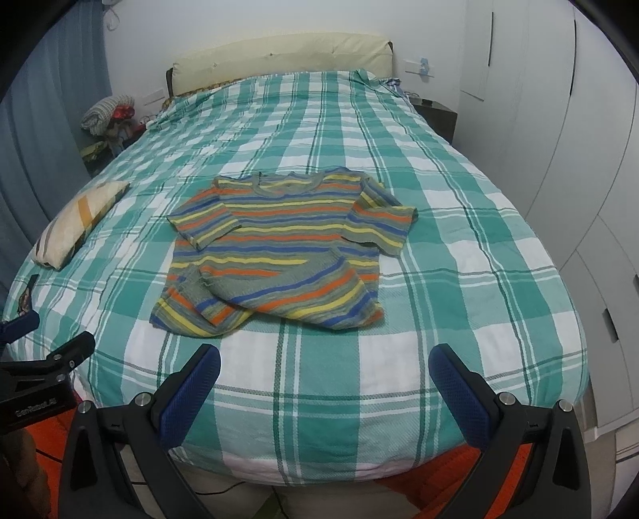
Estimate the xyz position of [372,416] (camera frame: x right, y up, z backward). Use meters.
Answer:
(0.056, -0.163, -0.243)

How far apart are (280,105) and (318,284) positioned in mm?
1278

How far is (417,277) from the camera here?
356 millimetres

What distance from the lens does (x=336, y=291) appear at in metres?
0.327

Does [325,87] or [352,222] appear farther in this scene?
[325,87]

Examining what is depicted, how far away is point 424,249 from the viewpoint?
15.43 inches

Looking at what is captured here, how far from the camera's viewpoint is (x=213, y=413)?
24.2cm

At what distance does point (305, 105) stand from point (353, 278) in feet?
3.987

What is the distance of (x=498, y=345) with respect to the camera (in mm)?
272

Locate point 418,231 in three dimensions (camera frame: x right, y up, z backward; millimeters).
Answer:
(174, 76, -422)

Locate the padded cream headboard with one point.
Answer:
[280,56]

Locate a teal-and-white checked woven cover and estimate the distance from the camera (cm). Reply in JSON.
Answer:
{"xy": [459, 248], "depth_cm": 38.9}

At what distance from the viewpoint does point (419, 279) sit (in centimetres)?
35.3

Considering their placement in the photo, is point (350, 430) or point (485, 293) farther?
point (485, 293)

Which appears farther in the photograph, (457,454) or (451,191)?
(451,191)

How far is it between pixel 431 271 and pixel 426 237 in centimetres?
7.9

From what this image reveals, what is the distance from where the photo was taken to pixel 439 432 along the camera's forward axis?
228 mm

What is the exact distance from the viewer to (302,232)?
1.377ft

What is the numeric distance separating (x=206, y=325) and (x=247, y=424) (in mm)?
137
